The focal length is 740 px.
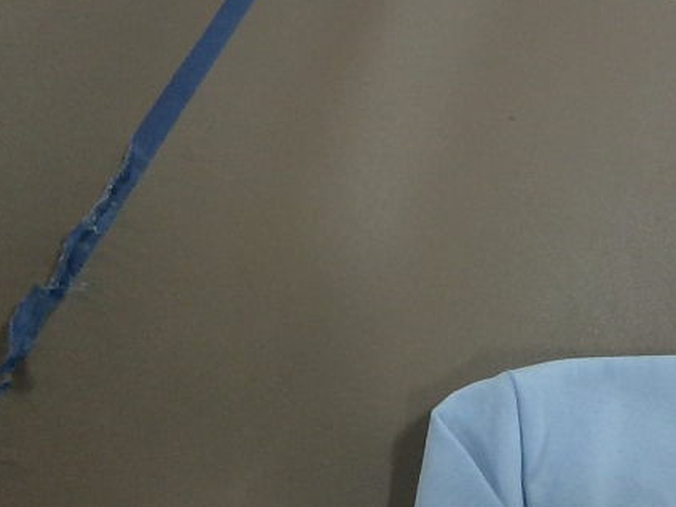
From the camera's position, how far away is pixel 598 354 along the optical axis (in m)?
0.258

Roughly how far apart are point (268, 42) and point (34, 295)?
5.16 inches

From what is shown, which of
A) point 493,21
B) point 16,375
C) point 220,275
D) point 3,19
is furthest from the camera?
point 493,21

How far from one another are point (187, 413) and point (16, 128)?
0.114 m

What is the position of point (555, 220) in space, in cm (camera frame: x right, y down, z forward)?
(8.3, -1.2, 28.1)

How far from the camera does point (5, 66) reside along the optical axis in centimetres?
26.4

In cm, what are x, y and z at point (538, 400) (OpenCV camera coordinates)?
(6.4, 4.7, 23.6)

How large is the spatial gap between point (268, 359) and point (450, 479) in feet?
0.216

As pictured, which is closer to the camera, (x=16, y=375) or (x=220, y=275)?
(x=16, y=375)

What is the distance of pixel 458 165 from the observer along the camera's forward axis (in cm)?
28.3

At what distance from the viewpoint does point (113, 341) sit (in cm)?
22.9

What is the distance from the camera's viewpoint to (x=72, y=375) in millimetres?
223

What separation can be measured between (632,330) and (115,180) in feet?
0.620

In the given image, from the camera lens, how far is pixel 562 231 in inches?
10.98

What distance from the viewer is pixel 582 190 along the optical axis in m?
0.290

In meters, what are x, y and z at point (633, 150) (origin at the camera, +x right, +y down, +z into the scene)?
(0.124, -0.043, 0.304)

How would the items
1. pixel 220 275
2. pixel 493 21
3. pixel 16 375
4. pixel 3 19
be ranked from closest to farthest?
1. pixel 16 375
2. pixel 220 275
3. pixel 3 19
4. pixel 493 21

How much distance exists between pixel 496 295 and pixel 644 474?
0.074 meters

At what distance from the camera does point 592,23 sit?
13.13 inches

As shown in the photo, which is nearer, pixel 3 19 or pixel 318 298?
pixel 318 298

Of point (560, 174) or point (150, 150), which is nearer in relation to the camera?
point (150, 150)

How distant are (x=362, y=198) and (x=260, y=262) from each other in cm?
4.5

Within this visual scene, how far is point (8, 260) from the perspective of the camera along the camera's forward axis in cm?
23.4
